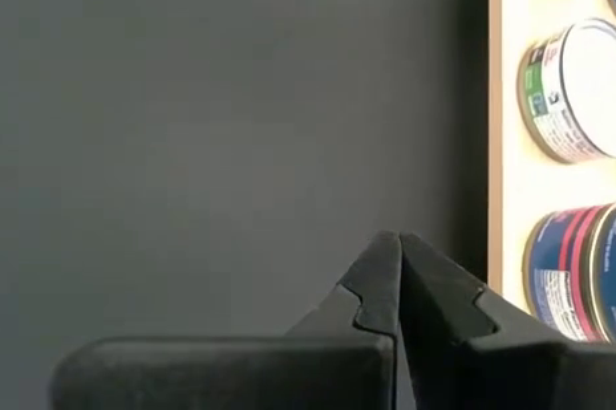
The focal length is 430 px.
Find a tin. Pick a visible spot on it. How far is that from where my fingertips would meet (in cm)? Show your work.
Where the fingertips would meet: pixel (404, 246), depth ≈ 10.9 cm
Tin: pixel (584, 97), depth ≈ 24.2 cm
Forward = object depth - fingertip depth = 24.2 - 10.9 = 13.3 cm
Right of the fingertips ≈ 11.5 cm
Down from the fingertips ≈ -6.2 cm
Straight-line distance = sqrt(forward^2 + right^2 + down^2) = sqrt(13.3^2 + 11.5^2 + (-6.2)^2) = 18.6 cm
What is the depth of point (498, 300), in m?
0.069
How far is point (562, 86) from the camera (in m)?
0.237
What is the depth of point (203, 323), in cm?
19.3
